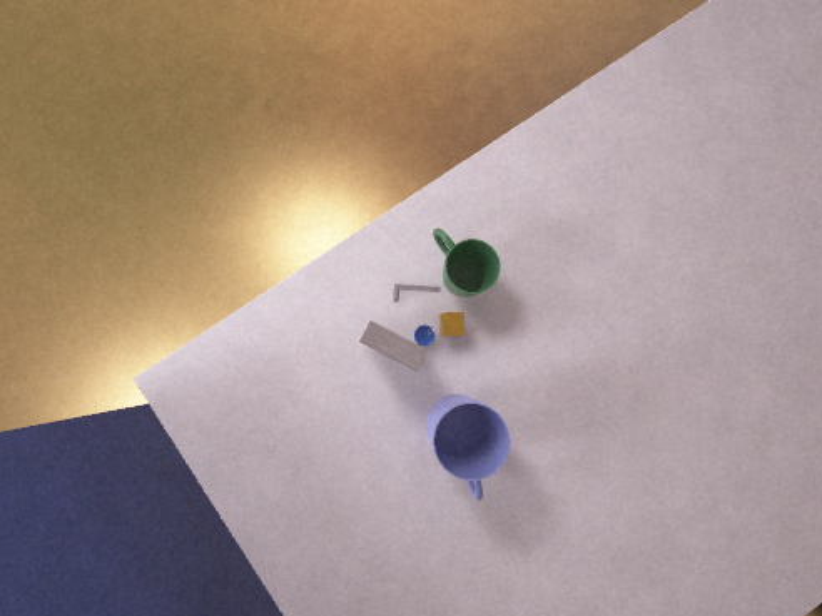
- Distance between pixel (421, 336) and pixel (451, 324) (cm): 5.3
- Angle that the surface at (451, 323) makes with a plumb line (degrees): 90
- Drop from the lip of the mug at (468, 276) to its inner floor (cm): 7.4
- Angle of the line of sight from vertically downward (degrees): 6
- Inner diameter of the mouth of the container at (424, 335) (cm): 2.6
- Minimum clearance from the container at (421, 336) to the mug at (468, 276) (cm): 5.9
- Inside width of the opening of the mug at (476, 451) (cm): 8.9
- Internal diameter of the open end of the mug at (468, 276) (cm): 7.0
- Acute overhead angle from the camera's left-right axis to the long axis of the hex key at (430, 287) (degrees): 4
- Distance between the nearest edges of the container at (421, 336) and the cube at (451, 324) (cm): 0.8
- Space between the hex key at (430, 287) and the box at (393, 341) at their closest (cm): 4.5
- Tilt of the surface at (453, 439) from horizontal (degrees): 0
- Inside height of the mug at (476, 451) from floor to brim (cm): 11.5
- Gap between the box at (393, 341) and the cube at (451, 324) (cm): 3.3
